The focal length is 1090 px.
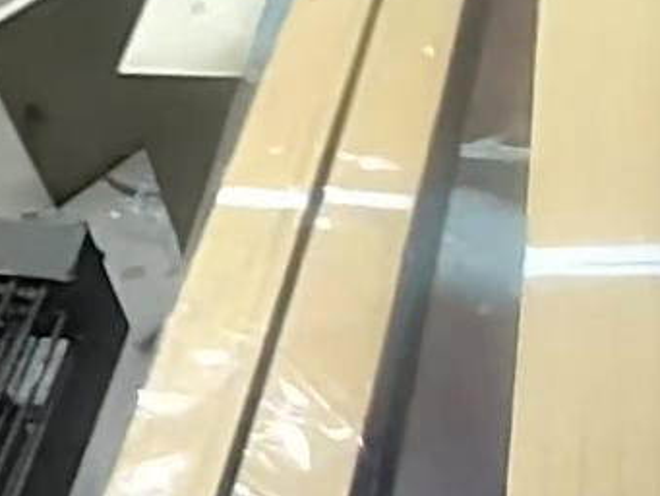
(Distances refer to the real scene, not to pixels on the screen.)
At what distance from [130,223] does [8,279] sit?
3.427 feet

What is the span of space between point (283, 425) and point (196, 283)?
194 millimetres

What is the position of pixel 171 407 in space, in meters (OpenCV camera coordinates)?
(-0.139, 0.140, 0.957)

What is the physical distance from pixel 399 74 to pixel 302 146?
0.505 feet

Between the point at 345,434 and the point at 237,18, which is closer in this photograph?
the point at 345,434

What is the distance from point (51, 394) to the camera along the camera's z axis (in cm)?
127.6

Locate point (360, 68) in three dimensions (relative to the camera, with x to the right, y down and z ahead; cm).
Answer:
(3.6, -20.1, 124.3)

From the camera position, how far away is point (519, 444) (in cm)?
55.4

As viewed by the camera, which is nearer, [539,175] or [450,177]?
[539,175]

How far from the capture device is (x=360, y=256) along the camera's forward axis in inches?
40.19

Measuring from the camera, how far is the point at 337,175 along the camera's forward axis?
1.14 metres

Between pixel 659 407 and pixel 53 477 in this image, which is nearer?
pixel 659 407

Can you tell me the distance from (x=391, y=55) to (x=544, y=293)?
70.4cm

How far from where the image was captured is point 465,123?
4.205 feet

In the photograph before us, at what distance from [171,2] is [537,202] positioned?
955 mm

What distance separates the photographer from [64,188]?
1723 millimetres

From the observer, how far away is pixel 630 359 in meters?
0.56

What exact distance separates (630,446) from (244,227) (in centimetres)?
62.4

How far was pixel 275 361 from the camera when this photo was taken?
97.2 cm

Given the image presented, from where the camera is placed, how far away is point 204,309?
1.03m

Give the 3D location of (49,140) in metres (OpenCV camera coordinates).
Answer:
(-0.420, -0.160, 1.682)

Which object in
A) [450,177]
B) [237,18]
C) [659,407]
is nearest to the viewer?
[659,407]

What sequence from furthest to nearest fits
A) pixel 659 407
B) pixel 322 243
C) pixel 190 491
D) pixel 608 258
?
pixel 322 243
pixel 190 491
pixel 608 258
pixel 659 407
